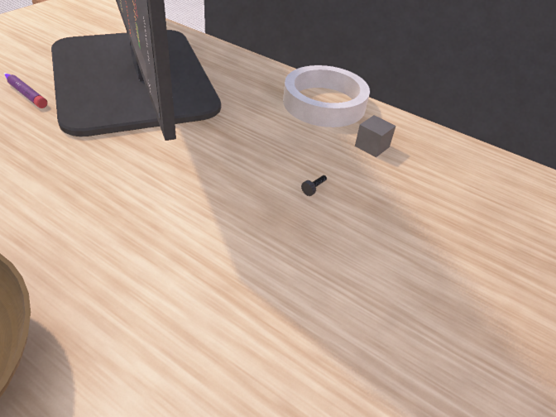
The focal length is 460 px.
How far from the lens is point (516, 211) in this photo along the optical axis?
433mm

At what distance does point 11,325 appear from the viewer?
0.287 metres

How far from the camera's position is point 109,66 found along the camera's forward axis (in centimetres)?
55.1

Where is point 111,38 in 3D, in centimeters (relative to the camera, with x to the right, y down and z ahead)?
(-21.8, -22.3, 60.5)

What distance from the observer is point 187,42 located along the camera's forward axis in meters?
0.613

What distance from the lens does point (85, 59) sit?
559 mm

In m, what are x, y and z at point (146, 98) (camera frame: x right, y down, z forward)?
(-0.144, -0.120, 0.505)

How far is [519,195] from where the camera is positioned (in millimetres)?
450

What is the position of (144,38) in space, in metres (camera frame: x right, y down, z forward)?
(-0.091, -0.116, 0.316)

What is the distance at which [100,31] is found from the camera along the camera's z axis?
639 millimetres

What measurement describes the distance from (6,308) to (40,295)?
3.2 cm

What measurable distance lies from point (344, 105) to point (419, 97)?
398 millimetres

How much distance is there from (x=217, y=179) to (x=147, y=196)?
0.065 meters

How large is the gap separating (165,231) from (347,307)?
159mm

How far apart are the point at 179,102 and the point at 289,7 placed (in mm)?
491

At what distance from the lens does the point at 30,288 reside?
330 mm

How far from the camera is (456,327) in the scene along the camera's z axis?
33.5 centimetres
